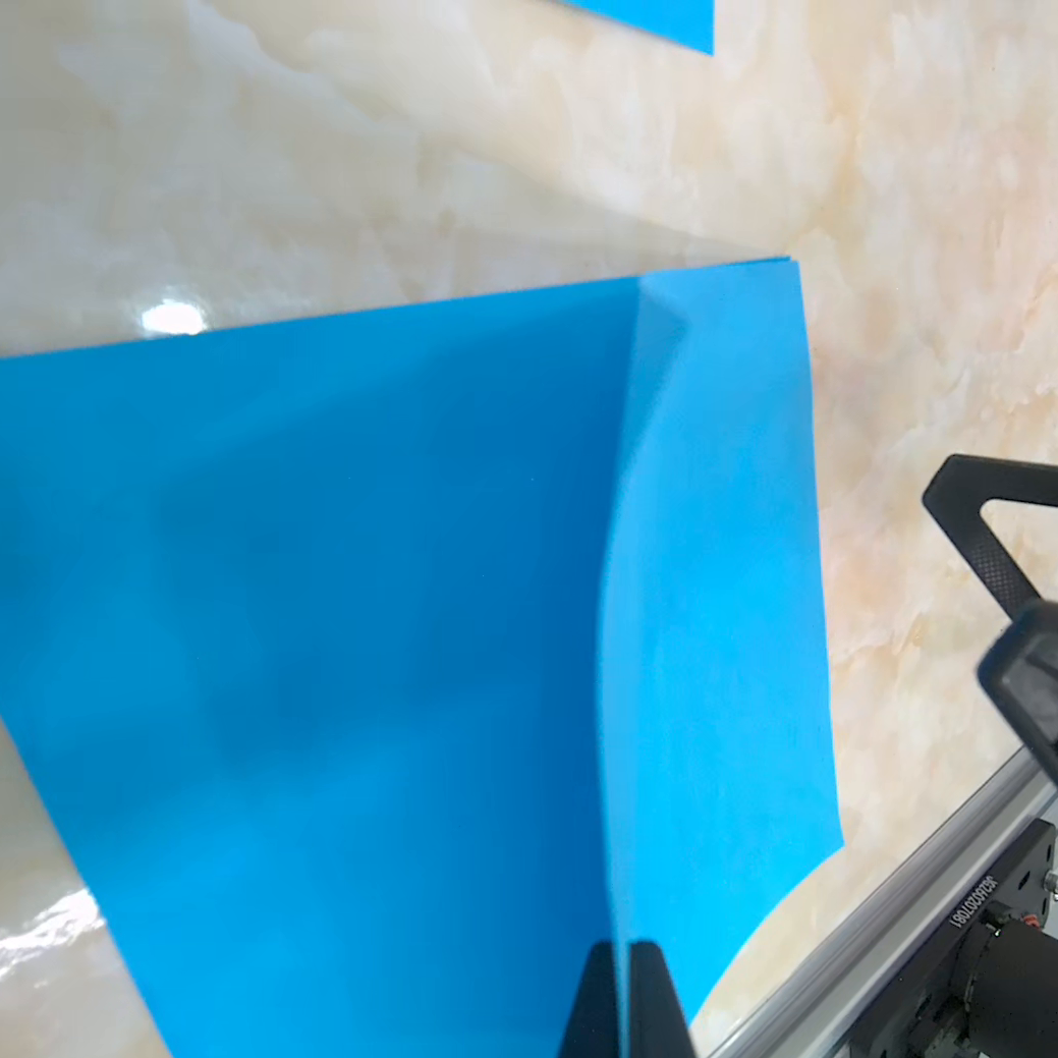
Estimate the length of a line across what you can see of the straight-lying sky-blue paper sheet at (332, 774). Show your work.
Physical span ≈ 20.5 cm
Edge pixels: (49, 812), (828, 710)
Span in pixels = √((828 - 49)² + (812 - 710)²) = 786 px
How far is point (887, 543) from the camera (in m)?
0.252
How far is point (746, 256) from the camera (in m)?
0.183
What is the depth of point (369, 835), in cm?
13.8
